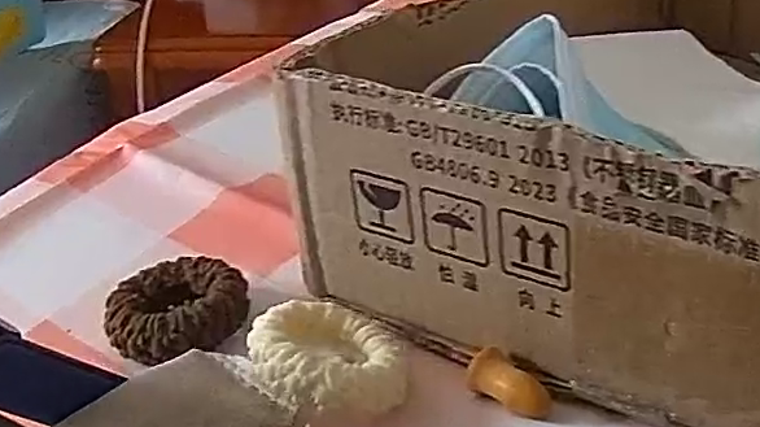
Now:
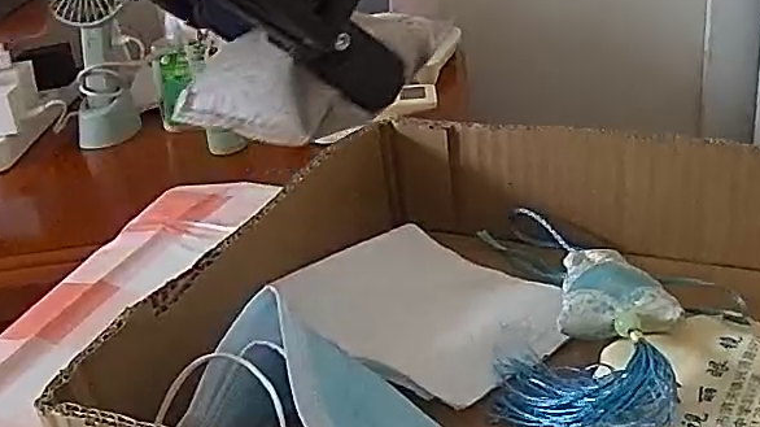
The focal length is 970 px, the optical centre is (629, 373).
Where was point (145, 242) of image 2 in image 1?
hidden
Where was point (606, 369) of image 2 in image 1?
out of view
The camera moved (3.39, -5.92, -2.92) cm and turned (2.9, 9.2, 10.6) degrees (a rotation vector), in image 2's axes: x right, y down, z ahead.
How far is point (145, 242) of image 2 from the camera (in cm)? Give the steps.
In image 1: hidden, so can't triangulate
Depth by eye ≈ 49.8 cm
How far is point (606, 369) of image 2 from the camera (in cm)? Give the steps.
In image 1: out of view, so can't triangulate
Depth by eye ≈ 35.5 cm
